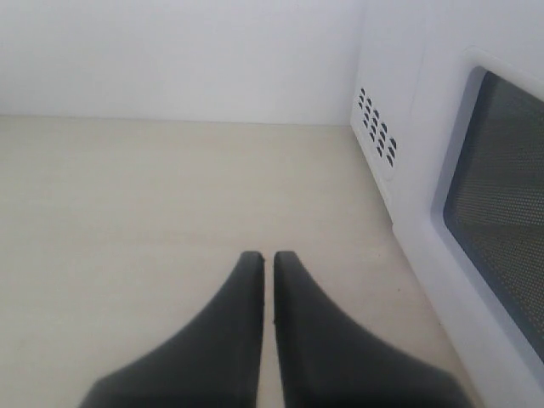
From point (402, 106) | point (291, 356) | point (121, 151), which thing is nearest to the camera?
point (291, 356)

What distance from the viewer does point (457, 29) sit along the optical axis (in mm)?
296

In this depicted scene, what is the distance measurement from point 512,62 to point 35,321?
1.224 ft

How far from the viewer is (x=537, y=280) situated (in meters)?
0.231

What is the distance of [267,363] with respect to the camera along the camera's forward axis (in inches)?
11.91

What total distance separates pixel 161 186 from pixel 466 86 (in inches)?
13.52

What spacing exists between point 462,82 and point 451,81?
0.043 feet

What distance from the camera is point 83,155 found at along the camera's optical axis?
1.820ft

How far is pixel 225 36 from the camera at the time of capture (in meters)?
0.578

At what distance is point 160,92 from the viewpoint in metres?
0.626

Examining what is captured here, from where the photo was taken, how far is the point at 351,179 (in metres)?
0.527

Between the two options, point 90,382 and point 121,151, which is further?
point 121,151

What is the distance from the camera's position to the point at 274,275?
0.321 ft

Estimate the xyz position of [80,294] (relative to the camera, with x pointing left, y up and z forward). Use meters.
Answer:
(0.158, -0.091, 0.351)

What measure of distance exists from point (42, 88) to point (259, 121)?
324 millimetres

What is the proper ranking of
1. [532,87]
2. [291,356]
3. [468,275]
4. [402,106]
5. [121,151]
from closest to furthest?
[291,356], [532,87], [468,275], [402,106], [121,151]

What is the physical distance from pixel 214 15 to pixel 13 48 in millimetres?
290

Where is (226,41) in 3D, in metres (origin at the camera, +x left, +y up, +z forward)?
(0.061, 0.199, 0.581)

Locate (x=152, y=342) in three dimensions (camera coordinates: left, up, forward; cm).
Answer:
(8.8, -11.7, 31.4)

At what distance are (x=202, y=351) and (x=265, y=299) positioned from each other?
1.42 inches

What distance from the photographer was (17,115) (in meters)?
0.653

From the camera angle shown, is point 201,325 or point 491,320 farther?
point 491,320

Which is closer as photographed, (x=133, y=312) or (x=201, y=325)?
(x=201, y=325)
